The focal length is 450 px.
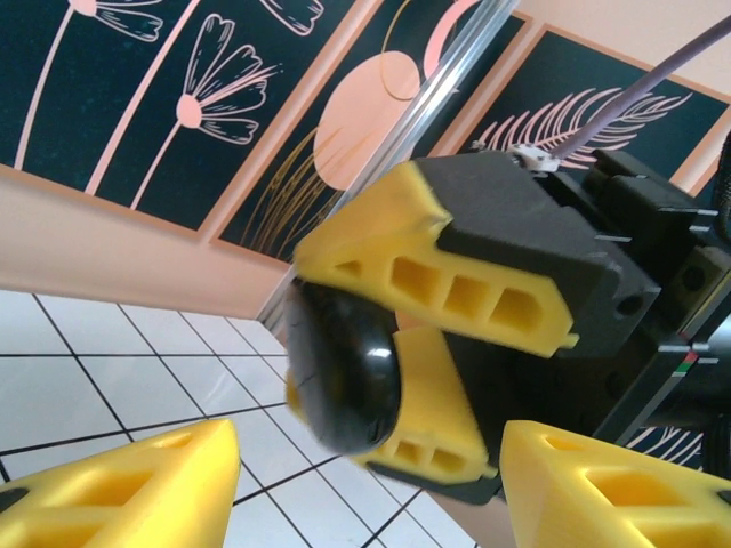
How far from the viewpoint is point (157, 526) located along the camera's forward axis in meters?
0.060

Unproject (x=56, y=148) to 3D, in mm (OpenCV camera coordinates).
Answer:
(-299, -124, 436)

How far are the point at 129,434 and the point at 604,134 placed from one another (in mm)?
763

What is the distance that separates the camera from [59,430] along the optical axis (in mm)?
345

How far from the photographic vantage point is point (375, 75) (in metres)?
0.711

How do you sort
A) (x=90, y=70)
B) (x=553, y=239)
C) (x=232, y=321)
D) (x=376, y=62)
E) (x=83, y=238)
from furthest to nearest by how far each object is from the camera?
(x=232, y=321)
(x=376, y=62)
(x=83, y=238)
(x=90, y=70)
(x=553, y=239)

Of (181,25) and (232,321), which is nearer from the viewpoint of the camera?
(181,25)

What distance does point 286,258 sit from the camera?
83.3cm

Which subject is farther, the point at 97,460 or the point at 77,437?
the point at 77,437

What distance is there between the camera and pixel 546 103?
2.490ft

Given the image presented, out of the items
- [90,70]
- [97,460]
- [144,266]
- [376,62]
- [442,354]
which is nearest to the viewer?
[97,460]

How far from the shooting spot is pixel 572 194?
130 mm

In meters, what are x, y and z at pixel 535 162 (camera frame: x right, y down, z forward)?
(0.071, -0.047, 0.186)

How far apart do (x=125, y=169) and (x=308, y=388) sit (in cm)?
48.7

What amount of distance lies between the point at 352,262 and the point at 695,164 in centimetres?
75.5

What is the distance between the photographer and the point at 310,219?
0.816m

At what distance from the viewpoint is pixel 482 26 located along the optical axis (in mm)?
798

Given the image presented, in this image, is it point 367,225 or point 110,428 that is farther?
point 110,428

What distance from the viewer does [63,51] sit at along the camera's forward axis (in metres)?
0.394

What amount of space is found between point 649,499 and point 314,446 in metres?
0.542

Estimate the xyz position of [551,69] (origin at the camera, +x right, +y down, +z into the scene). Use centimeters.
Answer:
(32.1, -35.4, 76.5)

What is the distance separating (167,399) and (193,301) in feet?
0.899

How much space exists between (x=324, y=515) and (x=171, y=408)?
0.629 feet
